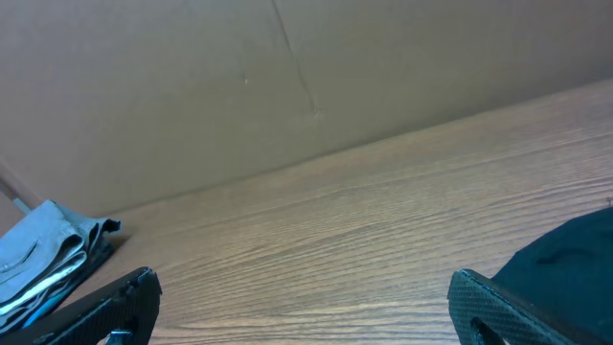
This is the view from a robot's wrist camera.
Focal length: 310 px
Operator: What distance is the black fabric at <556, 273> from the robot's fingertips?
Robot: My estimate: 0.262 metres.
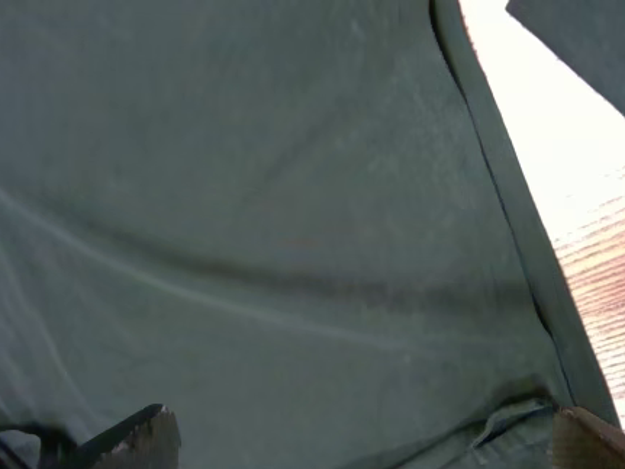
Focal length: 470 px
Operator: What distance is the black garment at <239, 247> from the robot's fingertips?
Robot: My estimate: 0.203 metres.
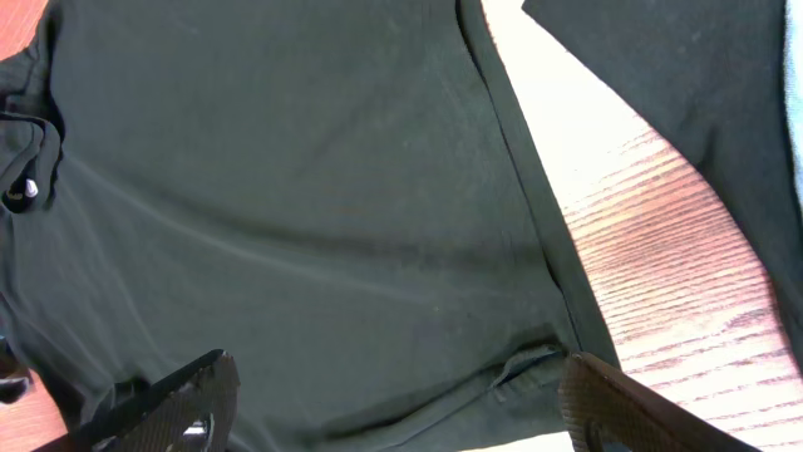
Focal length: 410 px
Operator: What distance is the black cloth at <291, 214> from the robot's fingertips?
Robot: My estimate: 0.203 metres.
